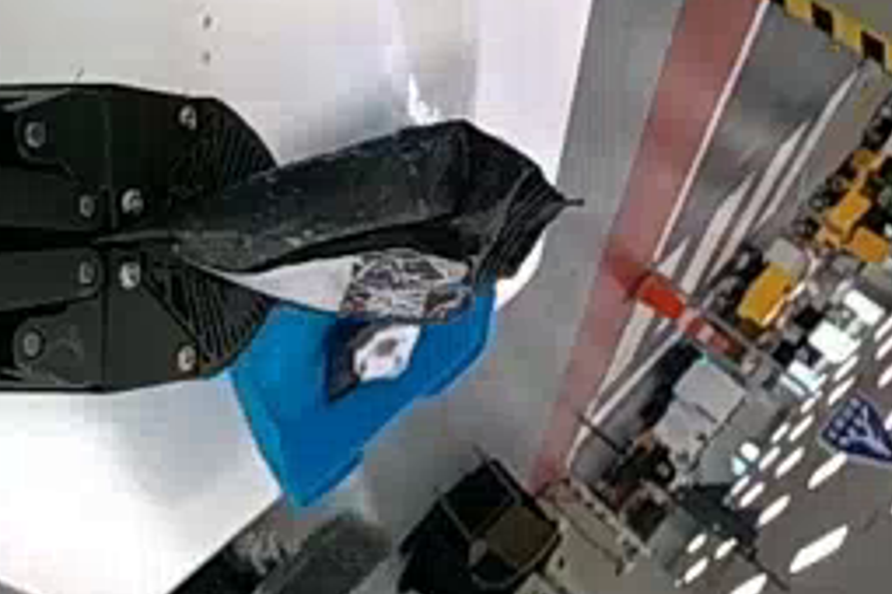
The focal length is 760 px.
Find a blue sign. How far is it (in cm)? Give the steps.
Location: (855, 435)
Endpoints: (836, 412), (887, 464)
Apparent span = sqrt((887 - 836)**2 + (464 - 412)**2) = 73 px
Physical span ~ 41.3 cm
Distance = focal length * physical span / apparent span = 760 * 41.3 / 73 = 430.0 cm
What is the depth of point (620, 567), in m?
6.680
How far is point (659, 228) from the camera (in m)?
4.656
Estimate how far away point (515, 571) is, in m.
4.042
